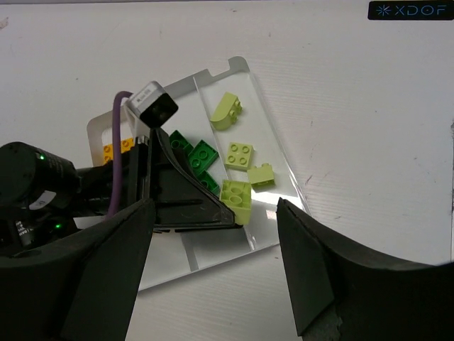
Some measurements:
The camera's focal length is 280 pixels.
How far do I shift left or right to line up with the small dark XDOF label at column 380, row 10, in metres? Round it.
0.23 metres right or so.

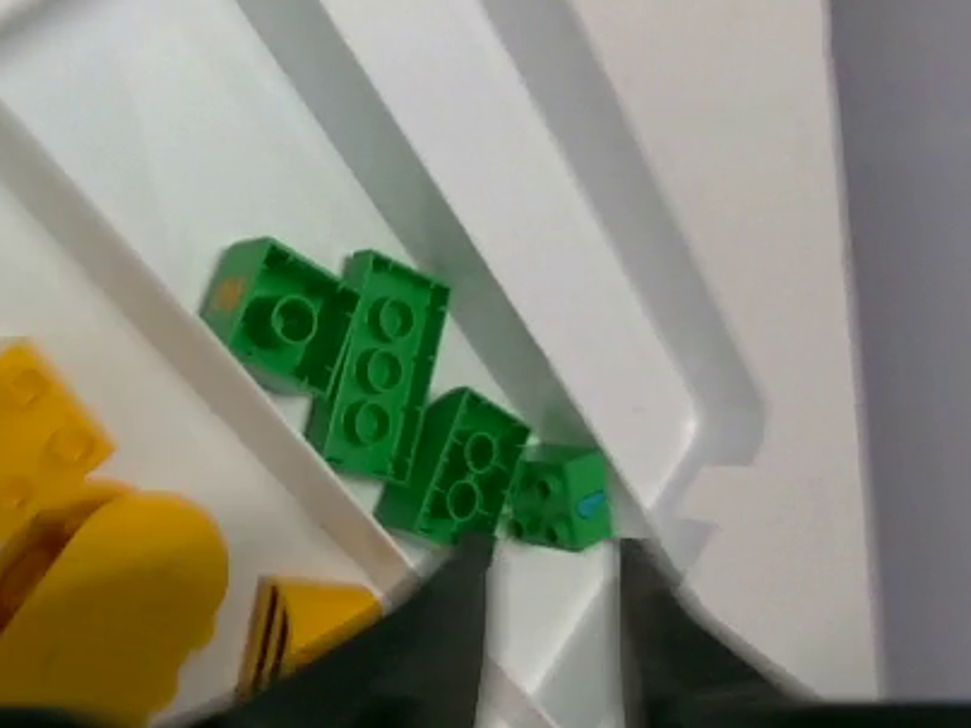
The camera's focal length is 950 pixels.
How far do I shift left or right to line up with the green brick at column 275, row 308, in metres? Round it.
0.07 metres left or so.

